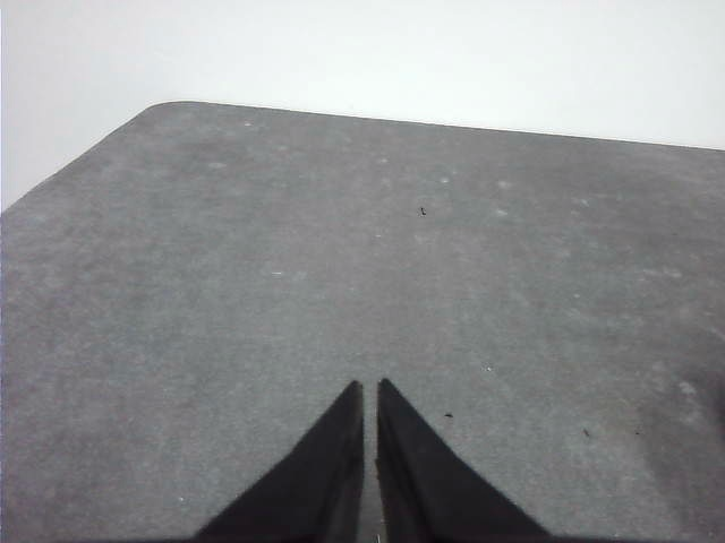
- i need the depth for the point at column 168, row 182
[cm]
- About 49.0 cm.
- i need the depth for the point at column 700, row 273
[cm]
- About 42.8 cm.
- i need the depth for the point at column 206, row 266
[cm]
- About 37.5 cm.
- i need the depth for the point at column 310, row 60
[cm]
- About 67.8 cm.
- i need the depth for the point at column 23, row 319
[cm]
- About 31.0 cm.
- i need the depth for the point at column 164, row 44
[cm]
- About 66.8 cm.
